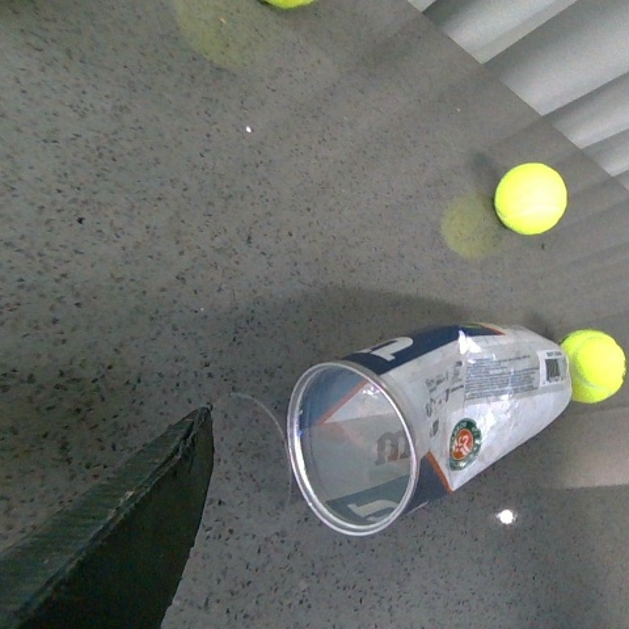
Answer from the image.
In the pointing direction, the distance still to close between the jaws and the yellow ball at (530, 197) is 0.399 m.
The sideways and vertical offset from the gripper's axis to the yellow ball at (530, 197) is 0.136 m right and 0.072 m down.
